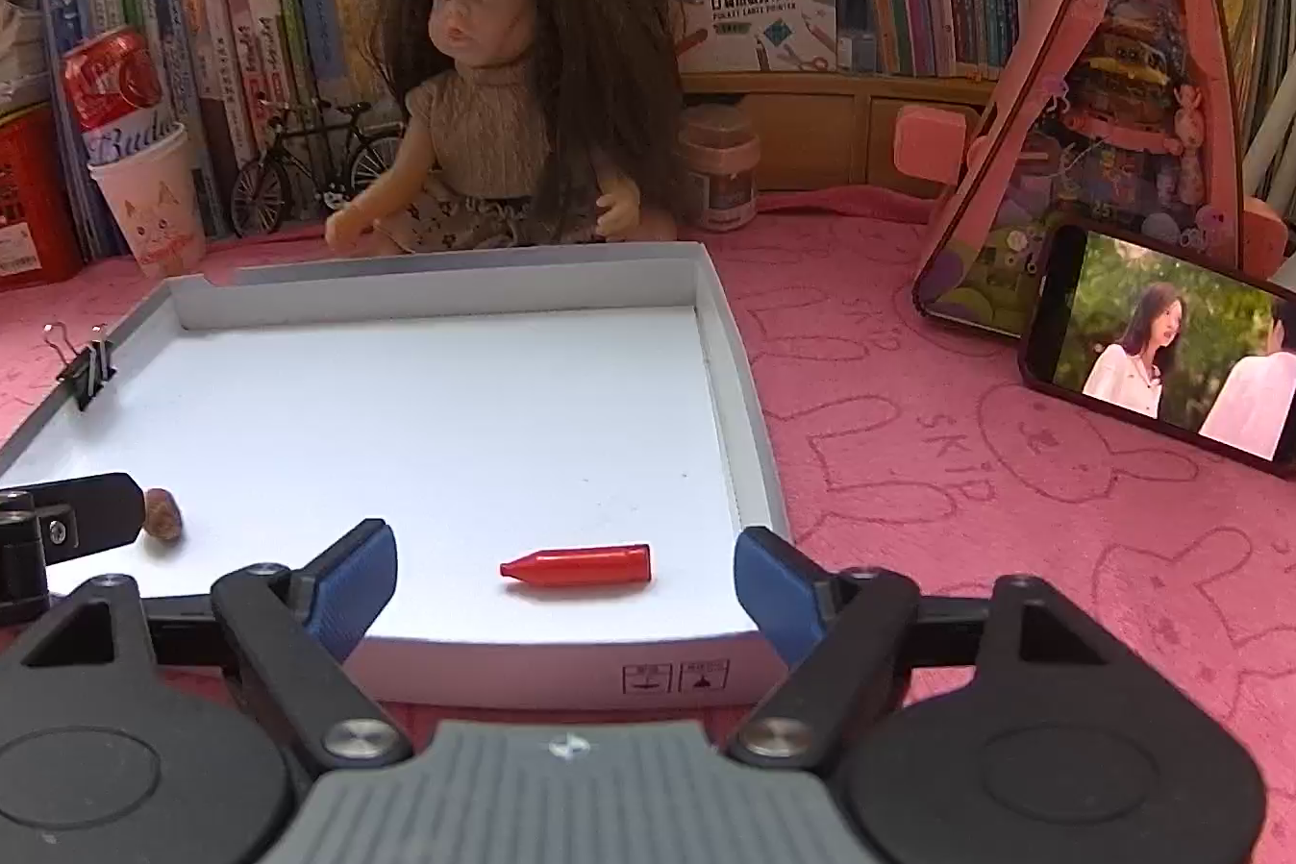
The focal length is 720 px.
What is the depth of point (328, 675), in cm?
6.6
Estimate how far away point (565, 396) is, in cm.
30.3
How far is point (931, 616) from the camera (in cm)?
7.9
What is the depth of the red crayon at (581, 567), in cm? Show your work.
Actual size ≈ 4.7 cm
Endpoints: (500, 572), (651, 563)
Apparent size = √((651 − 500)² + (572 − 563)²) = 151 px
Distance from the camera = focal length × actual size ÷ apparent size = 720 × 4.7 ÷ 151 = 22.4 cm
